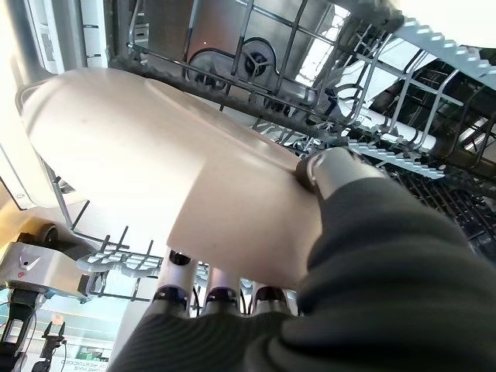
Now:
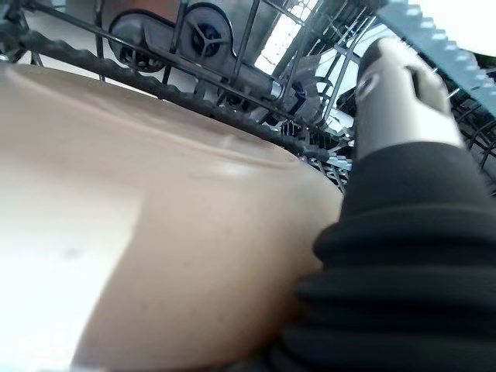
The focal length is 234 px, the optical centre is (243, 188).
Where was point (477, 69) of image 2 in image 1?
[478, 59]
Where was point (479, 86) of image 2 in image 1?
[485, 73]
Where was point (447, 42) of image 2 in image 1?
[444, 40]
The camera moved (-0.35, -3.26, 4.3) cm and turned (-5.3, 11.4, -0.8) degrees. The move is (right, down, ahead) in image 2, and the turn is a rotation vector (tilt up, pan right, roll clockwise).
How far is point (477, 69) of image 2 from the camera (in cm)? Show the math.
In image 1: (478, 59)
Lens distortion: small
Corrected for the turn = (478, 59) rotated by (5.3, -11.4, 0.8) degrees = (409, 55)
Disparity in x = 409 - 477 = -68 px
Pixels from centre = 409 - 243 = 166 px
Depth = (focal length * move right - pixels from centre * move ahead) / disparity = (234 * (-0.35) - 166 * 4.3) / (-68) = (-81.9 - 713.8) / (-68) = -795.7 / (-68) = 11.7 cm
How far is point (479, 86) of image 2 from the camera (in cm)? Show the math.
In image 1: (485, 73)
Lens distortion: small
Corrected for the turn = (485, 73) rotated by (5.3, -11.4, 0.8) degrees = (414, 69)
Disparity in x = 414 - 479 = -65 px
Pixels from centre = 414 - 243 = 171 px
Depth = (focal length * move right - pixels from centre * move ahead) / disparity = (234 * (-0.35) - 171 * 4.3) / (-65) = (-81.9 - 735.3) / (-65) = -817.2 / (-65) = 12.6 cm
